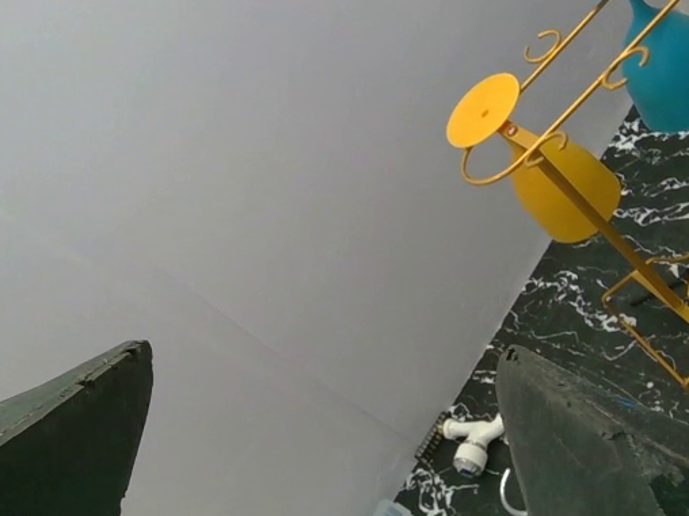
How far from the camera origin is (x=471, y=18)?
0.799m

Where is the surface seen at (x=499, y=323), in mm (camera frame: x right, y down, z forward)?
(228, 96, 861)

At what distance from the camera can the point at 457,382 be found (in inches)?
33.08

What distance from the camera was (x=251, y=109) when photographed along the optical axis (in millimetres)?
689

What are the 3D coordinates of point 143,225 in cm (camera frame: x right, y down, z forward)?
(-22.5, -3.6, 65.1)

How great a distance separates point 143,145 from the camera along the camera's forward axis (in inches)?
25.33

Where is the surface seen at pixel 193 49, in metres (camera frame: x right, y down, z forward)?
(-0.168, -0.231, 0.656)

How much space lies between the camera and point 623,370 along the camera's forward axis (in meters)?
0.662

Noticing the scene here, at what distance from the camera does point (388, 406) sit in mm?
798

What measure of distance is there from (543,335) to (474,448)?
0.596ft

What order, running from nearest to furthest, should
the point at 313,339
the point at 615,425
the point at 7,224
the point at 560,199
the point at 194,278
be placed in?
the point at 615,425 < the point at 560,199 < the point at 7,224 < the point at 194,278 < the point at 313,339

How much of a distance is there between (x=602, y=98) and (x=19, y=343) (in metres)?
0.867

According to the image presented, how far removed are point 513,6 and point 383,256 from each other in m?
0.393

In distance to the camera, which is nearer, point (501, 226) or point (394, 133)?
point (394, 133)

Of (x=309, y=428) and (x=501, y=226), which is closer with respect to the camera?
(x=309, y=428)

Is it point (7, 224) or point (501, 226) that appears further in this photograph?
point (501, 226)

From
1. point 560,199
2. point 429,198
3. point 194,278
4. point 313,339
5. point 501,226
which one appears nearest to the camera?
point 560,199

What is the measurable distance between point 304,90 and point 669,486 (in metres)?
0.685

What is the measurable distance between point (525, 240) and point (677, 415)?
0.347 m

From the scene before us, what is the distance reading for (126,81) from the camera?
631mm

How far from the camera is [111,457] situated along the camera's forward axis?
12.0 centimetres

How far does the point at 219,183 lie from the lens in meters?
0.681

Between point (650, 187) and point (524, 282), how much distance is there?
0.209m
